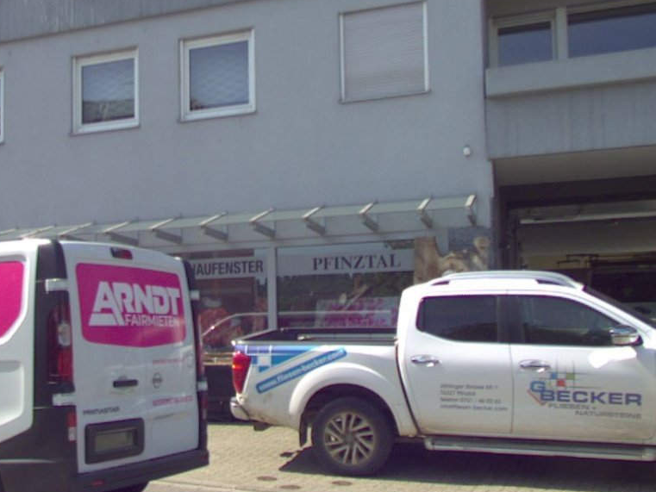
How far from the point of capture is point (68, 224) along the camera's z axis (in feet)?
43.3

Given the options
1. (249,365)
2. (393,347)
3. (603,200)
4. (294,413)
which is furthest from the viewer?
(603,200)

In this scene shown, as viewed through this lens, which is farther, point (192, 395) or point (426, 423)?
point (426, 423)

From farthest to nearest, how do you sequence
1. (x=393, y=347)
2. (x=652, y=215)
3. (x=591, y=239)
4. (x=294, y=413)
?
(x=591, y=239) > (x=652, y=215) > (x=393, y=347) > (x=294, y=413)

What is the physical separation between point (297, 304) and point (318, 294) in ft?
1.13

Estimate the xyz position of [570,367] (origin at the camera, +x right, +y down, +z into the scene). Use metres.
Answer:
(1.98, 1.00, 7.68)

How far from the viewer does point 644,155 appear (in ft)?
39.9

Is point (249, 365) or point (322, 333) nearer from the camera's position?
point (249, 365)

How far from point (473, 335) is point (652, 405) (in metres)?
1.49

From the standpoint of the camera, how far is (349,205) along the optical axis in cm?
1227

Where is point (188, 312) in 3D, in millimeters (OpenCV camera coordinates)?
(-777, 356, 4709)

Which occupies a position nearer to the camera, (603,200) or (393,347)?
(393,347)

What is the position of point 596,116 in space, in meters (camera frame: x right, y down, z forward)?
(3.25, -1.54, 11.62)

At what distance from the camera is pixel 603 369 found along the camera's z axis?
25.0 feet

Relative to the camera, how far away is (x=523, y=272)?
9114mm

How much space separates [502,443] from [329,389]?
235 centimetres

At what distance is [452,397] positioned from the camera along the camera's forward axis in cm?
790

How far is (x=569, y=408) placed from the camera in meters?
7.69

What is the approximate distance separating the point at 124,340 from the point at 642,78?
8617 mm

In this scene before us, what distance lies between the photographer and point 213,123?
1280 cm

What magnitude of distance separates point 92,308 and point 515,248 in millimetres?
8659

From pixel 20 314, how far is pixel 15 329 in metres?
0.11

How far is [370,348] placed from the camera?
26.5 ft
